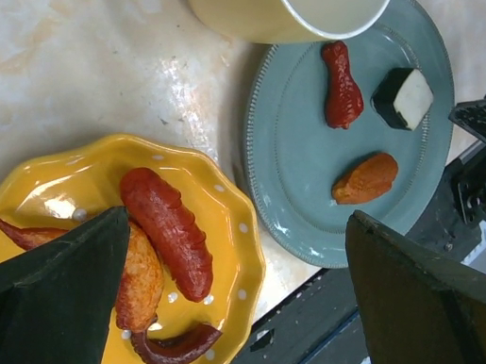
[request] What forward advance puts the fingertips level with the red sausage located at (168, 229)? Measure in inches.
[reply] 1.6
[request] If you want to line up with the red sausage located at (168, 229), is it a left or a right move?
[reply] left
